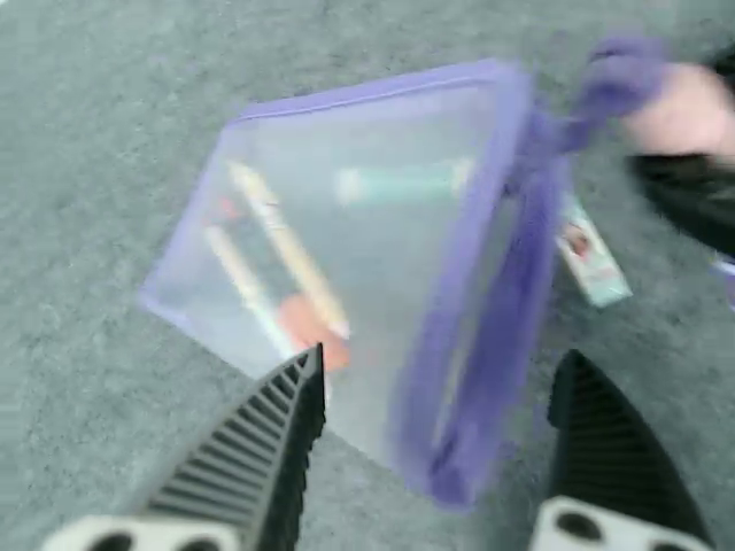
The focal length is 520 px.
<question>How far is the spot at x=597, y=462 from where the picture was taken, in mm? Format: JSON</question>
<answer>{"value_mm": 88}</answer>
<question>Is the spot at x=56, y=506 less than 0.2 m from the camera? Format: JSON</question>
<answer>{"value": false}</answer>
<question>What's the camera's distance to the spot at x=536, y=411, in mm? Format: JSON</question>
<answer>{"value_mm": 242}</answer>
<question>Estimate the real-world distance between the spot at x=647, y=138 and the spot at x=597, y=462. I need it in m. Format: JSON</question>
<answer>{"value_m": 0.062}</answer>
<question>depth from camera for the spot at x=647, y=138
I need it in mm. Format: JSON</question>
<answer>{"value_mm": 101}</answer>
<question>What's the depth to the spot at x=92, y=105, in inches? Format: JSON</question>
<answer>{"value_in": 14.1}</answer>
